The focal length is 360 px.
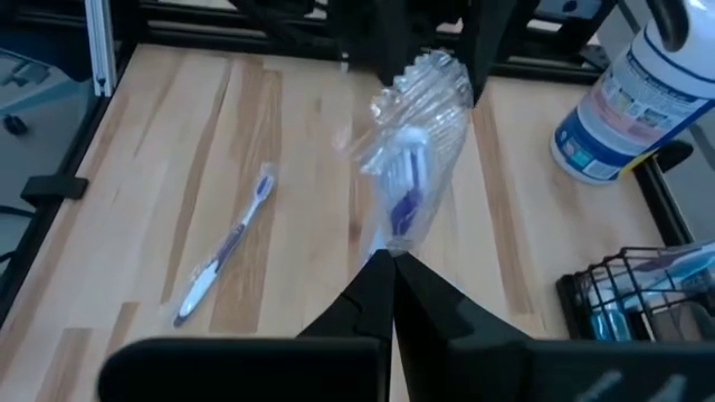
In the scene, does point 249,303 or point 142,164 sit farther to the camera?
point 142,164

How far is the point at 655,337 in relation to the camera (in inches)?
13.54

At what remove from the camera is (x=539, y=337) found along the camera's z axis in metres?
0.382

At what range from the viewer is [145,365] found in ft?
0.116

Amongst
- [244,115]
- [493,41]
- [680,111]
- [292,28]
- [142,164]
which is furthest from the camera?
[292,28]

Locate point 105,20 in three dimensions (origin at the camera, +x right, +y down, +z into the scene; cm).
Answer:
(-32.0, -23.1, 45.6)

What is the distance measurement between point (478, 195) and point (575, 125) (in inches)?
6.02

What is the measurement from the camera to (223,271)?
0.380 metres

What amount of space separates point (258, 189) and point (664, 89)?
17.18 inches

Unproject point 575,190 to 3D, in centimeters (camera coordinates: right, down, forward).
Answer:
(29.3, -1.6, 48.4)

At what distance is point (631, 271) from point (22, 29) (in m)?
0.811

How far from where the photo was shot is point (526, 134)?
1.720 feet

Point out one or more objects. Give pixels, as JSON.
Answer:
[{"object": "black wire basket", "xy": [648, 295]}, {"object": "clear crinkled wrapper", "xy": [408, 168]}, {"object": "wrapped toothbrush", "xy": [406, 208]}]

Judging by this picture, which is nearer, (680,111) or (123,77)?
(680,111)

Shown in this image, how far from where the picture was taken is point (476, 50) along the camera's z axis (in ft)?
0.458

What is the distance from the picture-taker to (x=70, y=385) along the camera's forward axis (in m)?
0.316

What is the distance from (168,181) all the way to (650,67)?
531 millimetres

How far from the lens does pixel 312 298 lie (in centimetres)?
37.7
